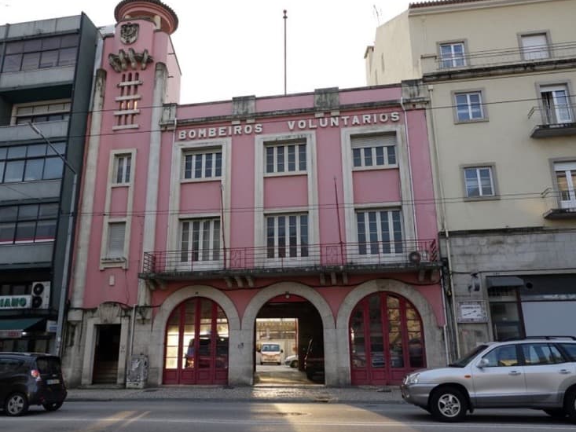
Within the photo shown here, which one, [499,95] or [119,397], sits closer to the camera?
[119,397]

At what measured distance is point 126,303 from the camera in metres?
18.3

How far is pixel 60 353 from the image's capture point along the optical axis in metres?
17.7

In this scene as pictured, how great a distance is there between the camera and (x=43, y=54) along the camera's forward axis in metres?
21.5

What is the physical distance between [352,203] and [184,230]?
6.98 metres

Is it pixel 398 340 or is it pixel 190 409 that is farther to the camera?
pixel 398 340

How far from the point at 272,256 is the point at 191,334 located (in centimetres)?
438

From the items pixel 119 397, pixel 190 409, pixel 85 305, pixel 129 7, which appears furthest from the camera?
pixel 129 7

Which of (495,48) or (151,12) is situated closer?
(495,48)

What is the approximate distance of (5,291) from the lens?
19.8 m

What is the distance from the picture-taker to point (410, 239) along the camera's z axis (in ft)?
57.8

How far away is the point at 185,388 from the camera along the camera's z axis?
55.7ft

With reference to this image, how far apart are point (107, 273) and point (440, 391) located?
46.2 ft

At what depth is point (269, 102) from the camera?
20.4 m

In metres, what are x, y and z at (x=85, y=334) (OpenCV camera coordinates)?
(-7.93, 4.62, 18.15)

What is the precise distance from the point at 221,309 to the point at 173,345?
91.3 inches

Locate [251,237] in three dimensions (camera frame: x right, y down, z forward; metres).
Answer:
(-1.43, 0.85, 18.53)

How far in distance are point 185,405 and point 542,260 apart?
13.0 m

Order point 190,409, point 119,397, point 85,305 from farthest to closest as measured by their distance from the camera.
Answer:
point 85,305 → point 119,397 → point 190,409

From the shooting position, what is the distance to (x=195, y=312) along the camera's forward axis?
1838cm

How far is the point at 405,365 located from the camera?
16715 mm

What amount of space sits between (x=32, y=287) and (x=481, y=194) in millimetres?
17926

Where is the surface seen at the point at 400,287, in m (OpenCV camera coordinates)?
(4.10, 2.60, 17.22)
